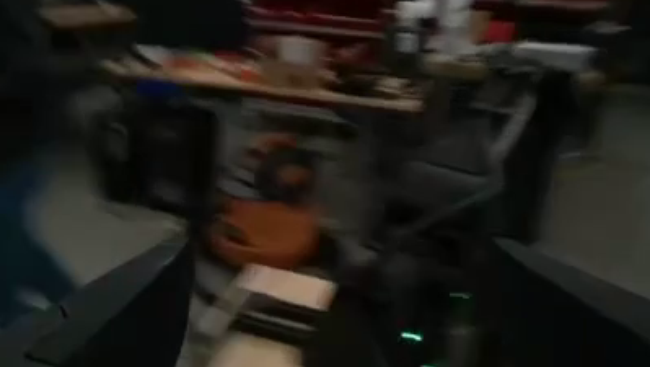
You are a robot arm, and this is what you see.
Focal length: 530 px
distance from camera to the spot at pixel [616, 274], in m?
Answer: 2.690 m.
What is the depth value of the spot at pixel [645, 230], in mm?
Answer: 3202 mm.
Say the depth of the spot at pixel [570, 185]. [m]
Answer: 3.819 m.
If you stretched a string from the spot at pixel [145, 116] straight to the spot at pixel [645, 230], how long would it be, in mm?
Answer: 3012 mm.
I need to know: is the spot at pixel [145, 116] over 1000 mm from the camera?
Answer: Yes.
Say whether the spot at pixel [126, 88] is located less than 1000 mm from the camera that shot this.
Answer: No.
